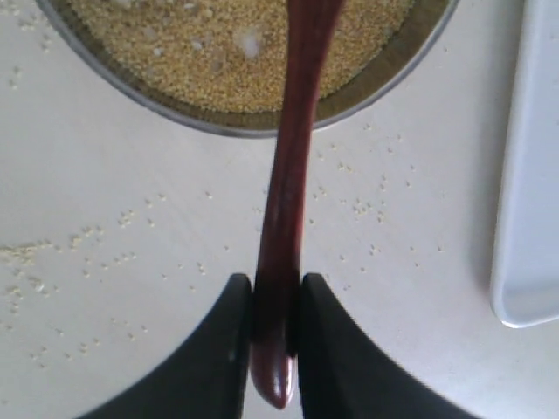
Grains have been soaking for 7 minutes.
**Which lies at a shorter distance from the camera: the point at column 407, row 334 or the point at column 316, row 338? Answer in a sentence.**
Of the point at column 407, row 334 and the point at column 316, row 338, the camera is closer to the point at column 316, row 338.

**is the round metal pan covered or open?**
It's open, with no lid on it.

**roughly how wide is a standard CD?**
A standard CD is about 12 cm across.

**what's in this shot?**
A black gripper holds a reddish-brown utensil over a pale surface, with a round metal pan of small yellowish grains, scattered grains and part of a white tray in view.

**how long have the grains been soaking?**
7 minutes

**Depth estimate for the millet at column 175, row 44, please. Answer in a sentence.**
In camera coordinates, the millet at column 175, row 44 has a depth of 14.4 centimeters.

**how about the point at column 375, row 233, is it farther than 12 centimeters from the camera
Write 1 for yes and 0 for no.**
1

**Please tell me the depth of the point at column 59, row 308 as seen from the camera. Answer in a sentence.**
Relative to the camera, the point at column 59, row 308 sits at a depth of 21.3 centimeters.

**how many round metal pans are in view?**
There is one.

